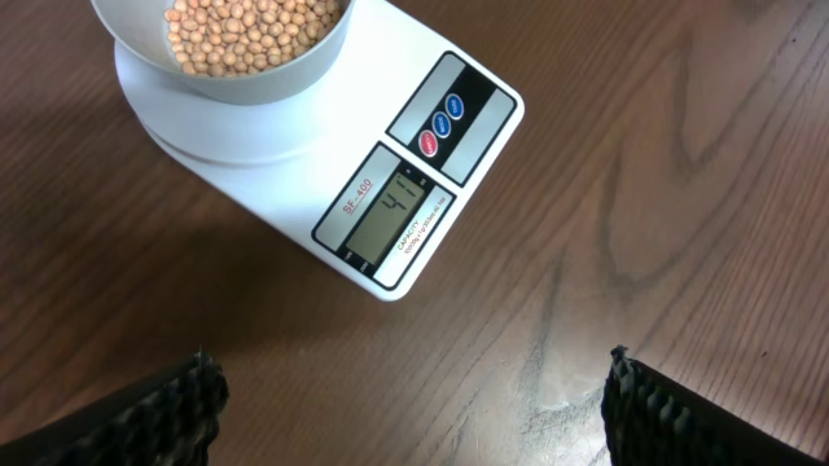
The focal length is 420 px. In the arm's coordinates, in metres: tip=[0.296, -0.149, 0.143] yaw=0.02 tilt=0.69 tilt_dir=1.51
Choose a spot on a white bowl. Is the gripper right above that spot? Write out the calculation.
White bowl: at (134, 20)
Spot straight below the gripper: (399, 351)
Offset right in the picture ≈ -0.125 m
Offset up in the picture ≈ 0.148 m
Picture right, in the arm's axes = (cos(yaw), sin(yaw)) = (cos(0.02), sin(0.02)) = (1.000, 0.020)
Picture up, in the arm's axes = (-sin(yaw), cos(yaw)) = (-0.020, 1.000)
Move = offset right · picture right + offset up · picture up = -0.125 · (1.000, 0.020) + 0.148 · (-0.020, 1.000) = (-0.128, 0.145) m
Target = tip + move = (0.296, -0.149) + (-0.128, 0.145) = (0.168, -0.004) m
Distance to move = √((-0.128)² + 0.145²) = 0.193 m
Lined up (within 0.02 m)? 0.193 ≥ 0.02, so no
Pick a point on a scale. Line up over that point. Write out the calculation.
Scale: at (355, 161)
Spot straight below the gripper: (399, 351)
Offset right in the picture ≈ -0.027 m
Offset up in the picture ≈ 0.105 m
Picture right, in the arm's axes = (cos(yaw), sin(yaw)) = (cos(0.02), sin(0.02)) = (1.000, 0.020)
Picture up, in the arm's axes = (-sin(yaw), cos(yaw)) = (-0.020, 1.000)
Move = offset right · picture right + offset up · picture up = -0.027 · (1.000, 0.020) + 0.105 · (-0.020, 1.000) = (-0.029, 0.104) m
Target = tip + move = (0.296, -0.149) + (-0.029, 0.104) = (0.267, -0.045) m
Distance to move = √((-0.029)² + 0.104²) = 0.108 m
Lined up before moving (within 0.02 m)? 0.108 ≥ 0.02, so no
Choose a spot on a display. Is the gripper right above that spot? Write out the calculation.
Display: at (393, 209)
Spot straight below the gripper: (399, 351)
Offset right in the picture ≈ -0.005 m
Offset up in the picture ≈ 0.078 m
Picture right, in the arm's axes = (cos(yaw), sin(yaw)) = (cos(0.02), sin(0.02)) = (1.000, 0.020)
Picture up, in the arm's axes = (-sin(yaw), cos(yaw)) = (-0.020, 1.000)
Move = offset right · picture right + offset up · picture up = -0.005 · (1.000, 0.020) + 0.078 · (-0.020, 1.000) = (-0.007, 0.078) m
Target = tip + move = (0.296, -0.149) + (-0.007, 0.078) = (0.289, -0.071) m
Distance to move = √((-0.007)² + 0.078²) = 0.078 m
Lined up (within 0.02 m)? 0.078 ≥ 0.02, so no
